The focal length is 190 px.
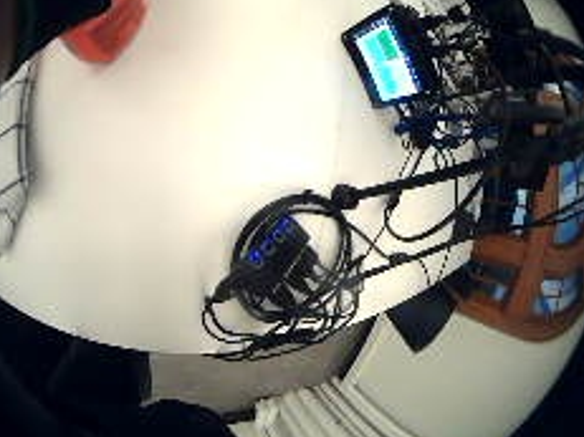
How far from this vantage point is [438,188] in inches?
16.40

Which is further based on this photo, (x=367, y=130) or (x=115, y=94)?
(x=367, y=130)

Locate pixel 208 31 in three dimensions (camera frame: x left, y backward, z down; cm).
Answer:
(8.4, -13.0, -20.0)

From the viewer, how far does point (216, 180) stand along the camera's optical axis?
0.575ft

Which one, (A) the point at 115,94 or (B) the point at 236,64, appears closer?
(A) the point at 115,94

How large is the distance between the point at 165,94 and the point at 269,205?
0.152 m

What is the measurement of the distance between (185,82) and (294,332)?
0.284 meters

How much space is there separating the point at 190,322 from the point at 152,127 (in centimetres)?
21.9

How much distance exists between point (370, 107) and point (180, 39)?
274 mm

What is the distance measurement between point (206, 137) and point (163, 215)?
88 millimetres

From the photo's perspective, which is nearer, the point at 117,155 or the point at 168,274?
the point at 117,155

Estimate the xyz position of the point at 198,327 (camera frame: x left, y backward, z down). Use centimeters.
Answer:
(10.9, -20.1, 13.7)

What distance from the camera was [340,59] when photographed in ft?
0.712

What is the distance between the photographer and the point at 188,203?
0.167 meters

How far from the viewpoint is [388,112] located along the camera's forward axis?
0.913ft

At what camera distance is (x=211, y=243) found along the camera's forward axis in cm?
18.7

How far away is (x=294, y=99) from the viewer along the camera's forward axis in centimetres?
19.6

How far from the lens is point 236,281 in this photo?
15.6cm

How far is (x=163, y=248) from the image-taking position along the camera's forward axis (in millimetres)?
164

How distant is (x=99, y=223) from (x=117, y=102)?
4.70 inches

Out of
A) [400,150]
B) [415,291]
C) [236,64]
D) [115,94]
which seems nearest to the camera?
[115,94]

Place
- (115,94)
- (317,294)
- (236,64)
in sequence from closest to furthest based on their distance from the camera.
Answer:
(115,94) < (236,64) < (317,294)

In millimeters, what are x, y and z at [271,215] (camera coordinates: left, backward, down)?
(21, -198, -2)
